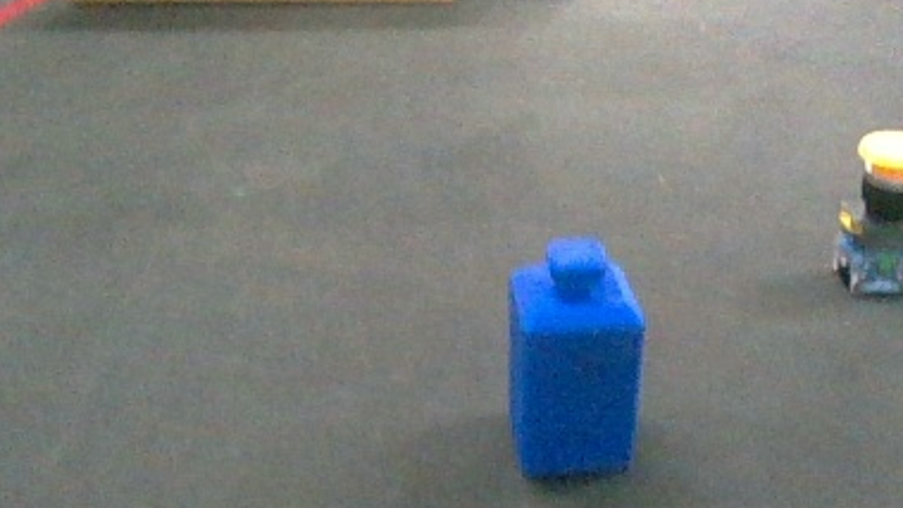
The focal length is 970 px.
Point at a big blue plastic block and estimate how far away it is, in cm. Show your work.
Position in the image: (577, 318)
Opposite edges: (577, 239), (577, 473)
Span in the image = 473 - 239 = 234 px
Physical span: about 9.4 cm
Distance from the camera = focal length * physical span / span in the image = 970 * 9.4 / 234 = 39.0 cm
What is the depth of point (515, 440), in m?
0.408
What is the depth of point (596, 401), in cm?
37.1
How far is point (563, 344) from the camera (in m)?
0.356
